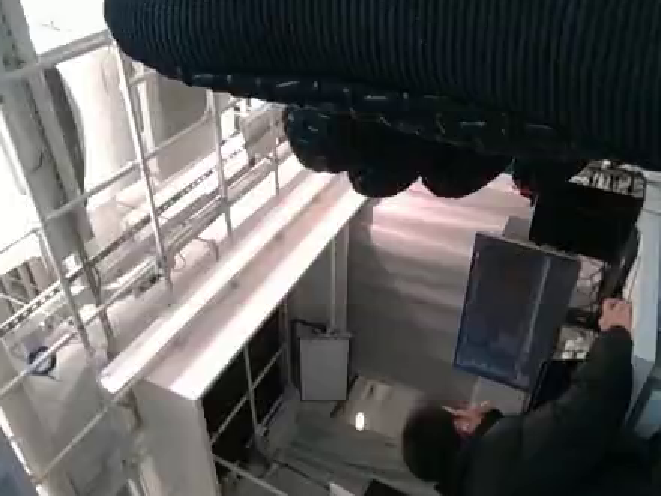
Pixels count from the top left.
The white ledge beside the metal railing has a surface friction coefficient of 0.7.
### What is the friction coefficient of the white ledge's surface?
It is 0.7.

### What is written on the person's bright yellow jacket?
The clothing is dark, not yellow.

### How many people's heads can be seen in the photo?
There is one head visible.

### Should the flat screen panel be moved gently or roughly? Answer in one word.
Gently

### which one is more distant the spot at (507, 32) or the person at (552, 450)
the person

